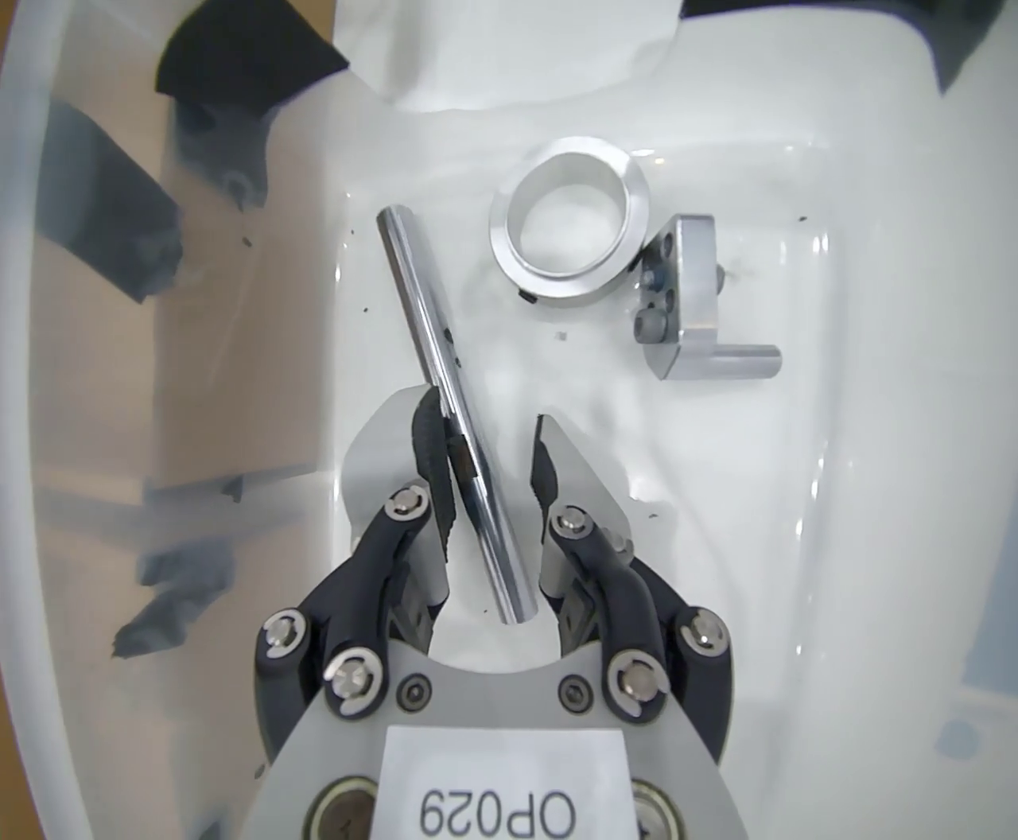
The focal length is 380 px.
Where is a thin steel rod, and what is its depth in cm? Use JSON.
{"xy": [445, 350], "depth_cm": 13.1}
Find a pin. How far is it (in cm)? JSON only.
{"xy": [692, 311], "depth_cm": 9.6}
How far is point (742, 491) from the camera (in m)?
0.114
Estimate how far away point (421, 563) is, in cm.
8.7
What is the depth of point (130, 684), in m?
0.094
